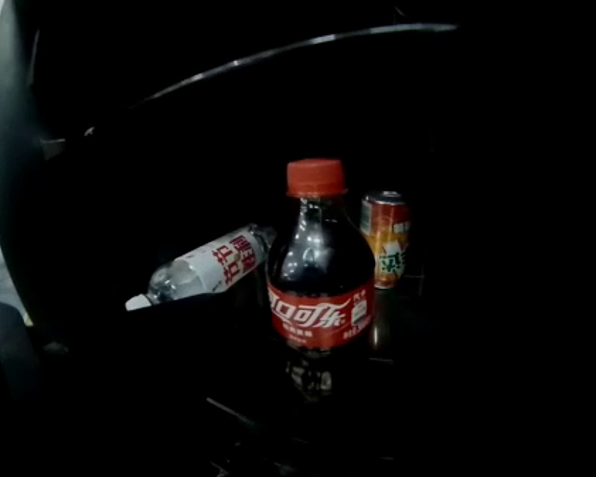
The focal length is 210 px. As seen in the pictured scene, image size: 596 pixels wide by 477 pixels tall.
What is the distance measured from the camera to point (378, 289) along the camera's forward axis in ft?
0.830

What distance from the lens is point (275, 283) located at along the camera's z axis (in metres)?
0.119

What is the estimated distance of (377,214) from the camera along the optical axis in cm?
22.1

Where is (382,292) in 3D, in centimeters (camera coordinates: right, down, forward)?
(10.2, 6.8, 25.1)

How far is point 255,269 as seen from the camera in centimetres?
30.9

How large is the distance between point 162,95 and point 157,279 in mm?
194

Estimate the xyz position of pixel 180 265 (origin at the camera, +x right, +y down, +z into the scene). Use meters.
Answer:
(-0.131, 0.033, 0.227)

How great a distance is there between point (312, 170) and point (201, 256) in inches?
7.72

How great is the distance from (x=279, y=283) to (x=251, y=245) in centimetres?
19.3

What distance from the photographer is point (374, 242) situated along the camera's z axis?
9.15 inches

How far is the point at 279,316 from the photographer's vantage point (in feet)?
0.396

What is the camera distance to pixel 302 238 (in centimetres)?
11.5

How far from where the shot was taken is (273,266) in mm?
124

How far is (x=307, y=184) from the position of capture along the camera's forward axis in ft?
0.326

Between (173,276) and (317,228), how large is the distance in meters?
0.187

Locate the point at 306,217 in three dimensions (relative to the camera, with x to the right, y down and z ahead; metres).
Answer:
(0.004, -0.011, 0.113)

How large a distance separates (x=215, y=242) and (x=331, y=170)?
21.4 cm
